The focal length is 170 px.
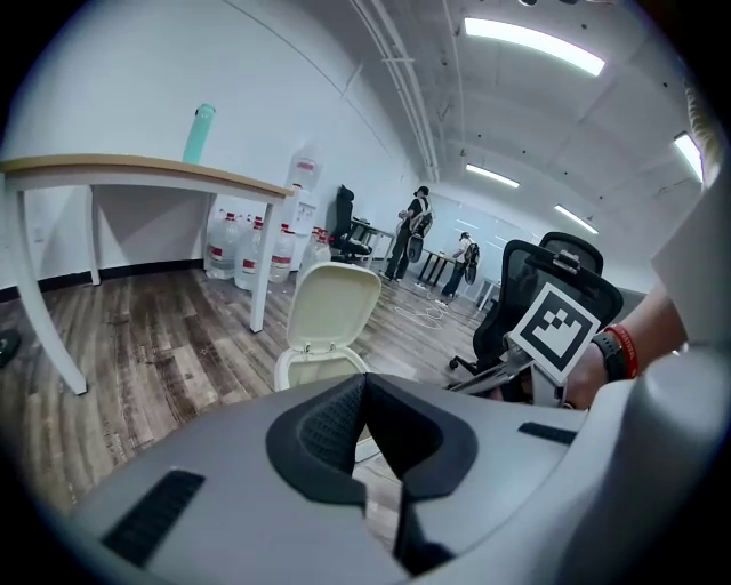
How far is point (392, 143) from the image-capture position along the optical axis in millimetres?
3047

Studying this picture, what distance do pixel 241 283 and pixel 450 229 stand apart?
18.842 ft

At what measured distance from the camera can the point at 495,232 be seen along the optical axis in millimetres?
4576

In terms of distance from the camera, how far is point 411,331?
1.749 m

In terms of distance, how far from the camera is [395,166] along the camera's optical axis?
360.8 cm

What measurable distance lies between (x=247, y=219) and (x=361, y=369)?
1.506m

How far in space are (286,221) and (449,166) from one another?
5.849m

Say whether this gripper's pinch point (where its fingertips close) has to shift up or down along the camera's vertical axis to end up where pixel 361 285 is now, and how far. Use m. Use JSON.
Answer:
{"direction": "up", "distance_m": 0.060}

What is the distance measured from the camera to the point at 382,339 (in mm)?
1428

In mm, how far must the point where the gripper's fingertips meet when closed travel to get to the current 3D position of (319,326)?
330

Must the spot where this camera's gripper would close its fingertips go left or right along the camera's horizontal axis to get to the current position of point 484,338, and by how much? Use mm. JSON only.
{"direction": "right", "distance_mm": 708}

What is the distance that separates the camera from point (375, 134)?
247.6 centimetres

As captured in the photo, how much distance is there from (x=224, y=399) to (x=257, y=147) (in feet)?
6.421

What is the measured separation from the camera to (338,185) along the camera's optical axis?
2.434 metres

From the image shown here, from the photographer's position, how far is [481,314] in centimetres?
382.7

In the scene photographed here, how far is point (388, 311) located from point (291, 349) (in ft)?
5.578

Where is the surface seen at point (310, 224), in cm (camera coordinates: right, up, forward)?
(-65.3, 74.9, 193.6)

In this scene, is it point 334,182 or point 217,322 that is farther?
point 334,182

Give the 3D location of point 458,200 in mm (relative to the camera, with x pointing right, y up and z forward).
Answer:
(3011, 2845, 4933)

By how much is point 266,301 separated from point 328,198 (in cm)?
181.5

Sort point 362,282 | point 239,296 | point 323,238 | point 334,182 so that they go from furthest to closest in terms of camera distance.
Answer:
point 334,182, point 323,238, point 239,296, point 362,282

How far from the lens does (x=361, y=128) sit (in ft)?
7.089

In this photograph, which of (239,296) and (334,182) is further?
(334,182)

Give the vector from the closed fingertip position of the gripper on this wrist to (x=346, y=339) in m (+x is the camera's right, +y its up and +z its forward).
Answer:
(-0.061, -0.091, 0.364)

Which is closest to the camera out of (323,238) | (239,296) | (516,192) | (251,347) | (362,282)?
(362,282)

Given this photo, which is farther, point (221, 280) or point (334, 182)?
point (334, 182)

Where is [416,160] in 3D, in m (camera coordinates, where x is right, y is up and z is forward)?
(1.508, 3.808, 4.424)
